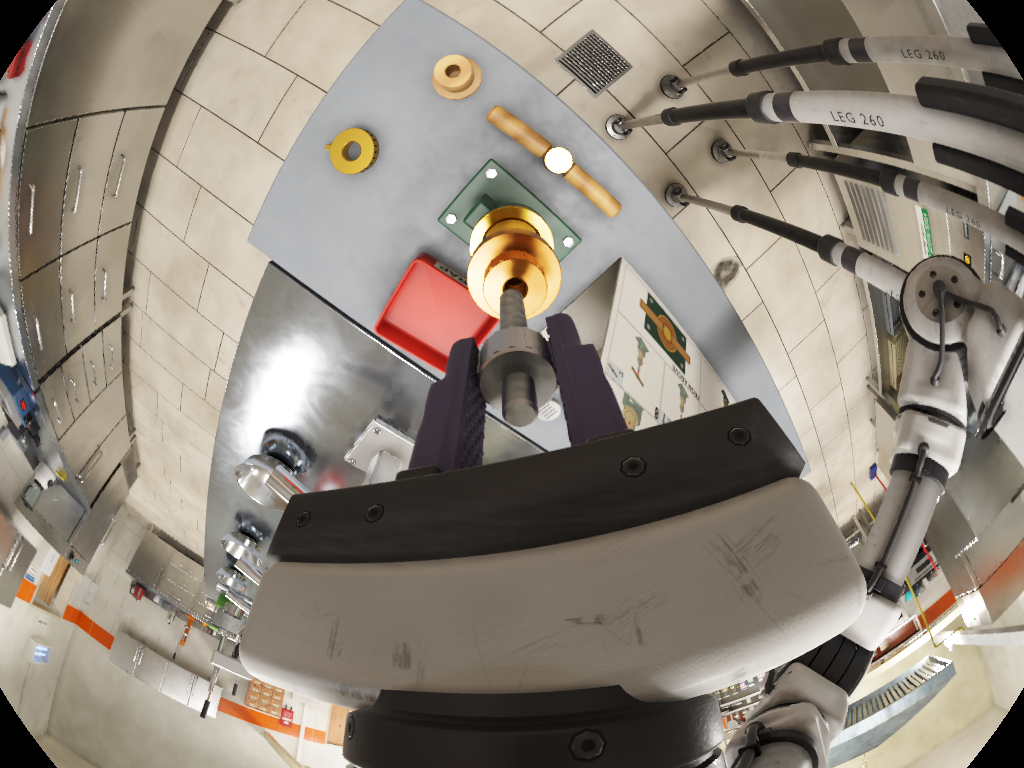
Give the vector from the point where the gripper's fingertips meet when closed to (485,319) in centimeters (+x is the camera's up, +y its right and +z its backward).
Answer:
(7.1, -3.7, -32.6)

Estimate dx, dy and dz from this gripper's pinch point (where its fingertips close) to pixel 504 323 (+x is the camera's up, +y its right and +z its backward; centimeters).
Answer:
(1.2, -0.5, -1.2)

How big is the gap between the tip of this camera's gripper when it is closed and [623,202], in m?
0.344

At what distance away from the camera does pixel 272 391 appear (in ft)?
1.789

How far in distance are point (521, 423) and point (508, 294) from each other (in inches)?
3.72

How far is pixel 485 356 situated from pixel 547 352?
0.88 inches

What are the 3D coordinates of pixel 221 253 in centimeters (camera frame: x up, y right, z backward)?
(59.2, -131.7, -117.6)

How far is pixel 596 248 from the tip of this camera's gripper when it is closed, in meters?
0.332

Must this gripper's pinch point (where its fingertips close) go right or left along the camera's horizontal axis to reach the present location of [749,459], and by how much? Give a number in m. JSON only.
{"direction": "right", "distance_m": 0.039}

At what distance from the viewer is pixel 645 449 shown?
60mm

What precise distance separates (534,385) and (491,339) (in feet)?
0.083

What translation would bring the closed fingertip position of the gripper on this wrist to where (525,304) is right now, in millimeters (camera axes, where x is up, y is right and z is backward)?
(36, 7, -80)

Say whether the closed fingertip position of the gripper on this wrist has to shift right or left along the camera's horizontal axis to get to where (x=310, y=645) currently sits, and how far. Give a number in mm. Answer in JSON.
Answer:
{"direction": "left", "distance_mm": 35}

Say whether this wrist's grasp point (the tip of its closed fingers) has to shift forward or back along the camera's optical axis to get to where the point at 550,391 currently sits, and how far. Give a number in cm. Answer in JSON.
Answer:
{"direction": "back", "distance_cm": 1.9}

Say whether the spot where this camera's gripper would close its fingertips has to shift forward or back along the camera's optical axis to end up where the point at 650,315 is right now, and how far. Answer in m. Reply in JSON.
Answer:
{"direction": "forward", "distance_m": 0.277}

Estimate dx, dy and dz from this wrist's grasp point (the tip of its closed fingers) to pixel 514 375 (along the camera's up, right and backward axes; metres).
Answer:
(-0.013, -0.001, 0.027)

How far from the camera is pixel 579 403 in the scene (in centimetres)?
9.4

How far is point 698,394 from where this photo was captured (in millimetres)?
466

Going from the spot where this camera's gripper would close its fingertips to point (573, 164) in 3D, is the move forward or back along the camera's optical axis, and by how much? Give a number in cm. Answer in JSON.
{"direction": "forward", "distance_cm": 19.7}

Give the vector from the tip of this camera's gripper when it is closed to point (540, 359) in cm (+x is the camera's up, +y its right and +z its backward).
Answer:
(-0.8, 0.9, 2.7)
